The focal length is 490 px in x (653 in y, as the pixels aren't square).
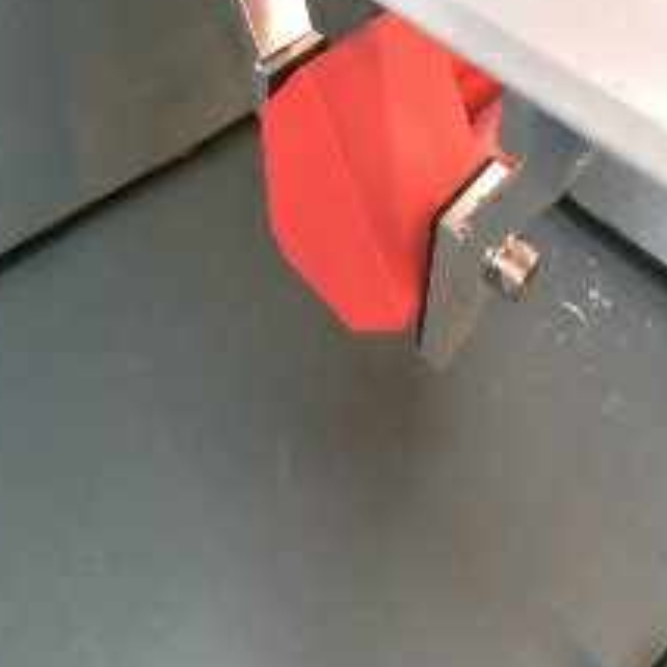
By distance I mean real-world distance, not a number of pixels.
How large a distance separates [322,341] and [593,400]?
4.44 inches

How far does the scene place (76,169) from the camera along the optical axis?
0.225 meters

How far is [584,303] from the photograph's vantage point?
221 millimetres

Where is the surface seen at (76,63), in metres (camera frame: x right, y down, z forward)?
(-0.116, -0.091, 0.222)

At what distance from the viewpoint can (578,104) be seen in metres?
0.064

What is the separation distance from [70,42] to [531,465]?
0.238 m

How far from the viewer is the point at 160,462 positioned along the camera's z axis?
175mm

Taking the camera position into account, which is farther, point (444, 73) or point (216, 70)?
point (216, 70)

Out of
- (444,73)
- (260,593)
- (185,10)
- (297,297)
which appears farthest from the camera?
(185,10)

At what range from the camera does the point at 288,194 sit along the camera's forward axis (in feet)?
0.461

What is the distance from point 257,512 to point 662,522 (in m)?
0.146

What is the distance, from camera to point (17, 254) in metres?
0.221

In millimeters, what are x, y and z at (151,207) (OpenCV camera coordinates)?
(-89, -46, 240)

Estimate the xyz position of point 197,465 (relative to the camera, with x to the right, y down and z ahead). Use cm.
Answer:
(-4.9, 3.6, 17.5)

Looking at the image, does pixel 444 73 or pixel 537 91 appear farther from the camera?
pixel 444 73

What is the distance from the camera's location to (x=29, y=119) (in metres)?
0.214

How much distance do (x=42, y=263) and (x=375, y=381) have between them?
0.154 meters

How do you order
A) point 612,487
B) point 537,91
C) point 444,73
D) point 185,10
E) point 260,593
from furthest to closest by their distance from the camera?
1. point 185,10
2. point 612,487
3. point 260,593
4. point 444,73
5. point 537,91

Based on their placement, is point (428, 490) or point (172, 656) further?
point (428, 490)

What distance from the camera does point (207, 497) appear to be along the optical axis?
0.556ft

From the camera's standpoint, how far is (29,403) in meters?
0.185

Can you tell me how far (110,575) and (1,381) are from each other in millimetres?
79

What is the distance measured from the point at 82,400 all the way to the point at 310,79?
13.1 centimetres
